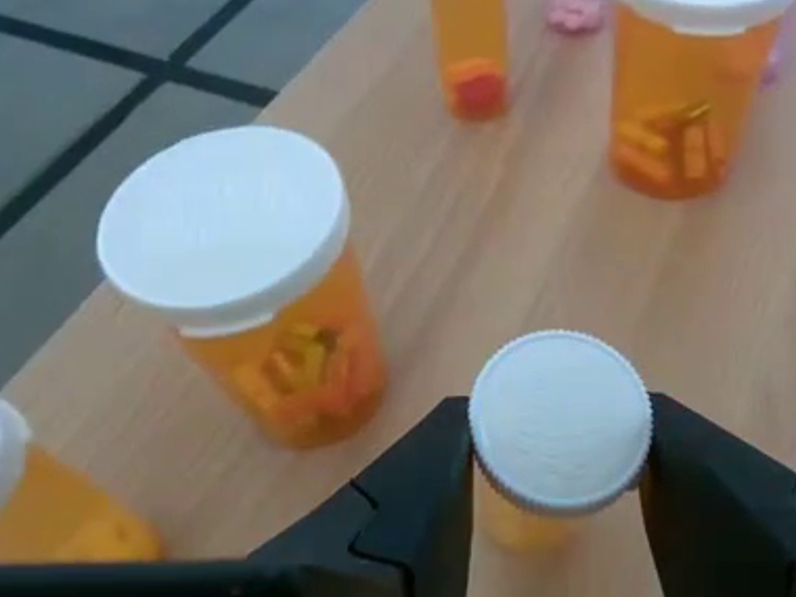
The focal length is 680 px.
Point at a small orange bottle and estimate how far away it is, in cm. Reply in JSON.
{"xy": [223, 250], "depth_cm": 12.0}
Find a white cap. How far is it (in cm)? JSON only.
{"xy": [558, 405], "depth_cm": 9.6}
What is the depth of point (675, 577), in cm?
8.6
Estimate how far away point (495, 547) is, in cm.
15.2
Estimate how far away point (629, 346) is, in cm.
18.0
